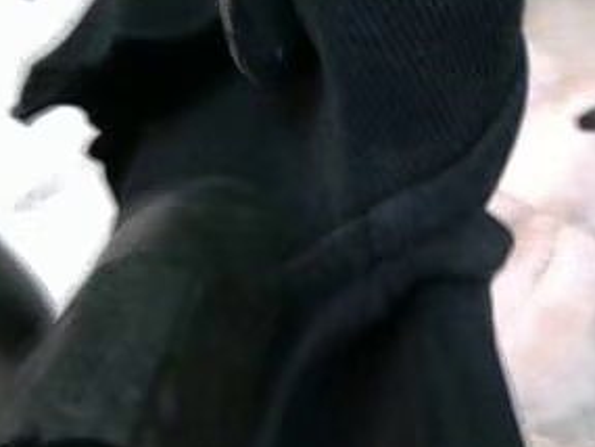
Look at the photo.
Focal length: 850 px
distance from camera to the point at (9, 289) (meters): 0.385
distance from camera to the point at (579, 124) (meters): 1.081
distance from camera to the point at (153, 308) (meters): 0.070
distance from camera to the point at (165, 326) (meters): 0.068
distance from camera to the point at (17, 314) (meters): 0.389
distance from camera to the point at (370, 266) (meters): 0.099
